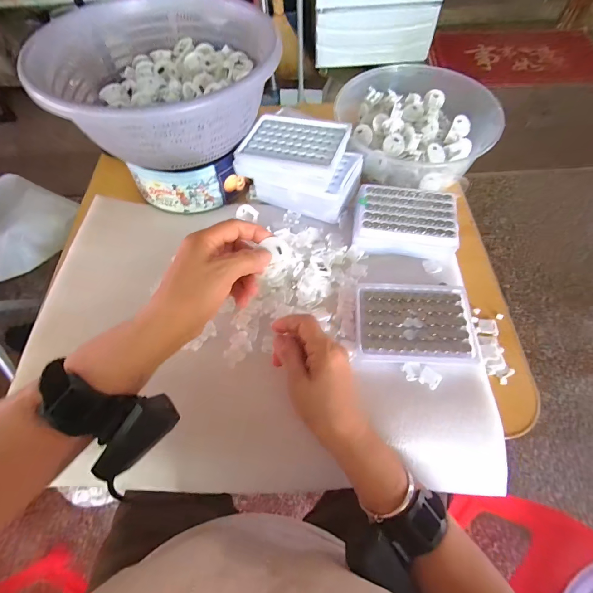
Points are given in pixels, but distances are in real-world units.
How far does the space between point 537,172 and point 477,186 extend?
0.331 metres

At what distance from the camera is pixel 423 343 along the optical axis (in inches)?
14.62

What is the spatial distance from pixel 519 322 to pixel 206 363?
48.28 inches

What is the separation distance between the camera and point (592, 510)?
0.919 metres

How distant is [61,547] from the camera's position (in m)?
0.899

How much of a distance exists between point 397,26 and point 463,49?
625 mm

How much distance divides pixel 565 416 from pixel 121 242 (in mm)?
1286

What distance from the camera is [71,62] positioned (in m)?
0.439

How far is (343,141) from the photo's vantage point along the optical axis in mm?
432

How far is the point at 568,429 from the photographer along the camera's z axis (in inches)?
39.85

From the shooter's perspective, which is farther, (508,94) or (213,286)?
(508,94)

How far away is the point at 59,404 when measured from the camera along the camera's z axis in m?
0.237

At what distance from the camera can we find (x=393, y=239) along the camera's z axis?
43.2cm

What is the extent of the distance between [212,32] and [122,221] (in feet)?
1.036

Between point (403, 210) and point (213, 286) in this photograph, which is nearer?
point (213, 286)

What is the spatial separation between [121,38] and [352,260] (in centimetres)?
44.7

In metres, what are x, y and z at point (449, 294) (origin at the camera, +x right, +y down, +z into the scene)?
(0.181, -0.002, 0.396)

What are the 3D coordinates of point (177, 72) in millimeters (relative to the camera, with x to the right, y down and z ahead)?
(-172, -325, 484)

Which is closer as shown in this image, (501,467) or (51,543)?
(501,467)

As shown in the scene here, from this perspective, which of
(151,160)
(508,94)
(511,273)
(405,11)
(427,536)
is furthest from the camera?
(508,94)

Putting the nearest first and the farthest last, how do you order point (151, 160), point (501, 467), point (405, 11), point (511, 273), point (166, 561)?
1. point (166, 561)
2. point (501, 467)
3. point (151, 160)
4. point (511, 273)
5. point (405, 11)

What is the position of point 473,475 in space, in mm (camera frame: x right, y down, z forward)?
(179, 182, 339)

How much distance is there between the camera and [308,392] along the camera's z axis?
0.302 m
